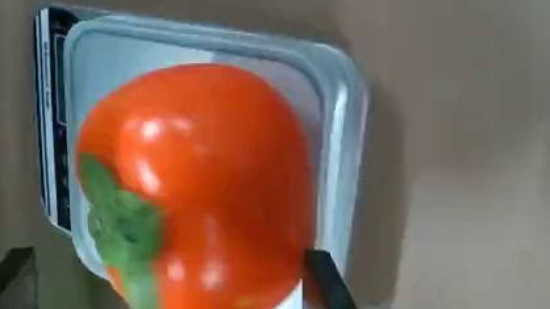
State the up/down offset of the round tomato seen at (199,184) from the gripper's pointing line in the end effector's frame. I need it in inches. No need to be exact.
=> up: 1
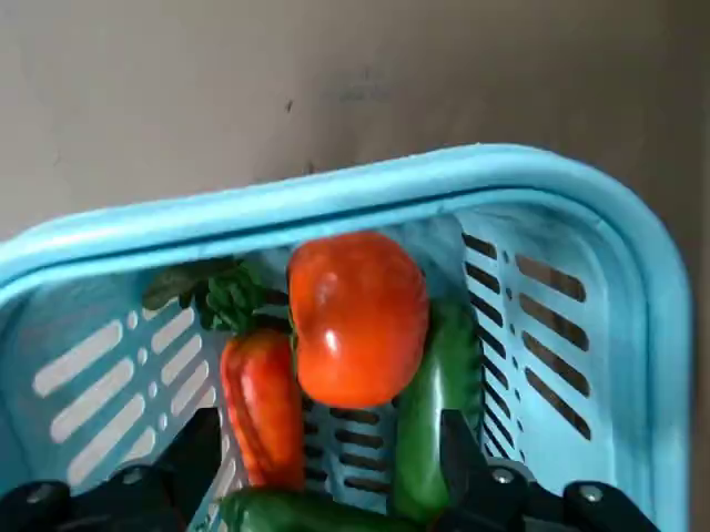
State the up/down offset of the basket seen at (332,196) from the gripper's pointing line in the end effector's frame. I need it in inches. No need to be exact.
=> up: 3
